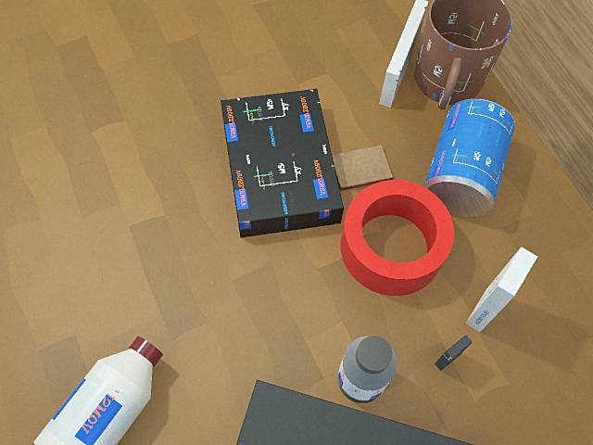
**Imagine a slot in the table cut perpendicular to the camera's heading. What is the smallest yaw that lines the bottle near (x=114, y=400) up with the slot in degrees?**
57

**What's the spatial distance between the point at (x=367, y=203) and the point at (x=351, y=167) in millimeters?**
78

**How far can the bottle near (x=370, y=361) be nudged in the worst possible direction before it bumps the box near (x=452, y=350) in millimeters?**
51

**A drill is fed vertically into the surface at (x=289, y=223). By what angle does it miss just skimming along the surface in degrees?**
0

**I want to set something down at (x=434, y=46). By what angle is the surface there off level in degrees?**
90

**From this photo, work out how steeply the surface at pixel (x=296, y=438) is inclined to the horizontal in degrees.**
0

